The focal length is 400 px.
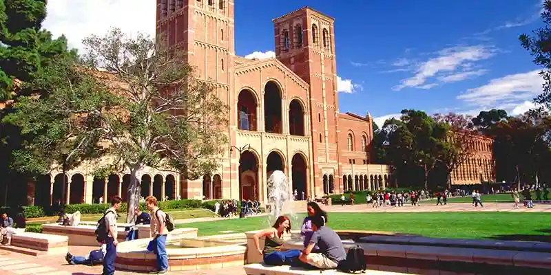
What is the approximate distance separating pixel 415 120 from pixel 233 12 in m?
33.0

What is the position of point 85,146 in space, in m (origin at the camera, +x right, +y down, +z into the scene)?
(-9.89, 0.45, 20.80)

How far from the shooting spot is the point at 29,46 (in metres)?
24.2

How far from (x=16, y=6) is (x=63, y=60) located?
5.90 m

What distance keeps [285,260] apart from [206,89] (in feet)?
59.7

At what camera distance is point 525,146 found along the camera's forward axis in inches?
2410

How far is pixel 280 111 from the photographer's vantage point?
1943 inches

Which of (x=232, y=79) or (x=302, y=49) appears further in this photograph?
(x=302, y=49)

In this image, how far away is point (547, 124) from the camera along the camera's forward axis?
4769 cm

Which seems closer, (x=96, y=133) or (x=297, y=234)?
(x=297, y=234)

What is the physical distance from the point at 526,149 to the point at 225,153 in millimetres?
47984

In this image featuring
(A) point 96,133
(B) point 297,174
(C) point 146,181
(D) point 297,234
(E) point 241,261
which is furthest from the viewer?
(B) point 297,174

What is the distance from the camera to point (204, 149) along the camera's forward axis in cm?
2248

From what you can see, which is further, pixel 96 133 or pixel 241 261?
pixel 96 133

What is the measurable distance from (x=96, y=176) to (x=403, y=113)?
203 ft

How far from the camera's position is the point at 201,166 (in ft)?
75.2

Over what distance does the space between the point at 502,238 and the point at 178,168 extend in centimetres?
1659

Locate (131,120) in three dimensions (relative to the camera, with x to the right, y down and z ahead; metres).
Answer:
(-7.37, -0.87, 20.55)

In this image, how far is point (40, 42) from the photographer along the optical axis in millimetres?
24891

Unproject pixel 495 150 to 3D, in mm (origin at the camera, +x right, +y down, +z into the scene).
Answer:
(38308, 2338, 69688)

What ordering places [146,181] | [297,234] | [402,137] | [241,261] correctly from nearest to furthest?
1. [241,261]
2. [297,234]
3. [146,181]
4. [402,137]

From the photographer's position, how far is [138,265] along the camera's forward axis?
868 centimetres

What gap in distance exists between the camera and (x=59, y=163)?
73.3 ft
